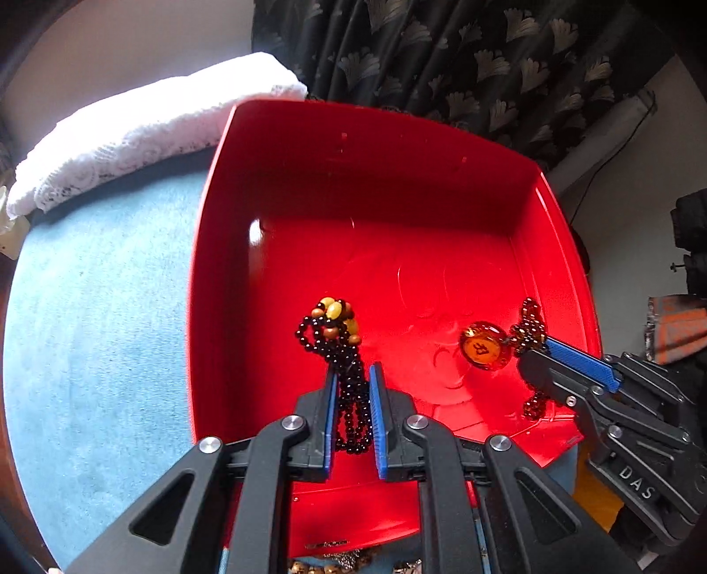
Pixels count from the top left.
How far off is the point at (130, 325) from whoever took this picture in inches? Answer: Around 5 inches
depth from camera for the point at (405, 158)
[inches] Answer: Around 7 inches
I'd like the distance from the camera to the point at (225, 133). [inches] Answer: Around 4 inches
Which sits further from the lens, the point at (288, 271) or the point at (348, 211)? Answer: The point at (348, 211)
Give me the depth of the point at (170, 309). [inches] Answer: Around 5 inches
